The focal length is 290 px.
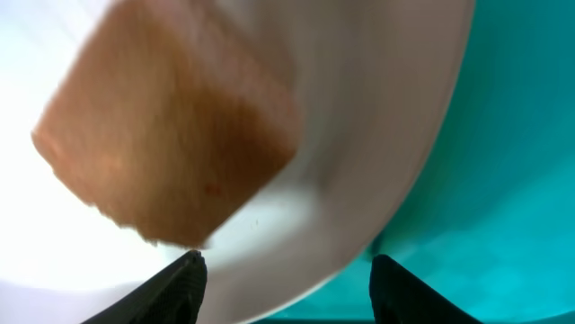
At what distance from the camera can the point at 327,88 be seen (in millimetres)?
75

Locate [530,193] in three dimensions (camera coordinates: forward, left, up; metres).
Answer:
(0.082, -0.069, -0.009)

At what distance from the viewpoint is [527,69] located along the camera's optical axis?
0.066 m

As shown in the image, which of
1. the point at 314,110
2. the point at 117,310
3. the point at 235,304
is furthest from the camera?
the point at 235,304

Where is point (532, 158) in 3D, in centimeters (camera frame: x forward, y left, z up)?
(7.7, -6.5, 0.1)

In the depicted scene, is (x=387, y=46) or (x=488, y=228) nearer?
(x=387, y=46)

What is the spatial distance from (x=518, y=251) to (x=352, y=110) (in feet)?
0.245

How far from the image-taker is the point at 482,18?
0.205ft

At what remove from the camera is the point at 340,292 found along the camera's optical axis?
0.117 m

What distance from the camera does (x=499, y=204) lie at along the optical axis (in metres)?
0.086

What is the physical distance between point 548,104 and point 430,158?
0.094ft

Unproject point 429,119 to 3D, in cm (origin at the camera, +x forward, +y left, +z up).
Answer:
(7.1, -3.5, 1.1)

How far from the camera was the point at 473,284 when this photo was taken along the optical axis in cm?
10.5

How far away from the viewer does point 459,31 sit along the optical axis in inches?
2.44

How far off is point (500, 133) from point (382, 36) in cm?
4.0

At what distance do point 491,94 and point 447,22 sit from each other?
0.022 meters

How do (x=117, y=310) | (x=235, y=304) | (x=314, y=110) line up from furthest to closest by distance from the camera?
1. (x=235, y=304)
2. (x=314, y=110)
3. (x=117, y=310)

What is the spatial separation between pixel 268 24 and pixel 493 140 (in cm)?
6.5

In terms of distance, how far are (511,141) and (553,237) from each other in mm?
40

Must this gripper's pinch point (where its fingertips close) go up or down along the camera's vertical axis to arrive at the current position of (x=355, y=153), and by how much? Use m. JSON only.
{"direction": "up", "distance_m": 0.036}

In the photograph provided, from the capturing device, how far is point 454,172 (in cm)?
8.2

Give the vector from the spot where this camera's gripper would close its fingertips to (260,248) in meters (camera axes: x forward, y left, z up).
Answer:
(0.008, 0.009, 0.003)

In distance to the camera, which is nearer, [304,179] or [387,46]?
[387,46]

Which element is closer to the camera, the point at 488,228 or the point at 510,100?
the point at 510,100

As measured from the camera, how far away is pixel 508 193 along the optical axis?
3.29 inches

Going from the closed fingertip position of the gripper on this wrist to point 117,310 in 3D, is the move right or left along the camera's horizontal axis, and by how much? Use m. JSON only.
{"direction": "left", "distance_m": 0.033}

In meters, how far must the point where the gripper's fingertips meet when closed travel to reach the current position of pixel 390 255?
0.037
